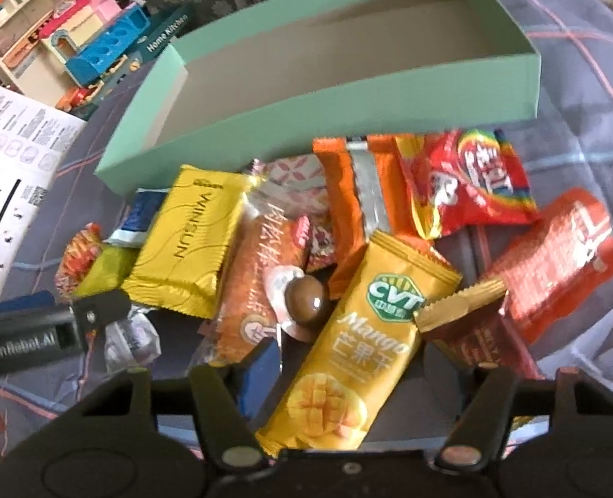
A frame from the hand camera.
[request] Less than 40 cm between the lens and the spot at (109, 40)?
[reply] No
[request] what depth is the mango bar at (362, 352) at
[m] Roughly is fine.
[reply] Estimated at 0.18 m.
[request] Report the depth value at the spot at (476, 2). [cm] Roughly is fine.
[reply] It's 29 cm away.
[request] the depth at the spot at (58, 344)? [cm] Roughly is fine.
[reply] Roughly 14 cm from the viewpoint.
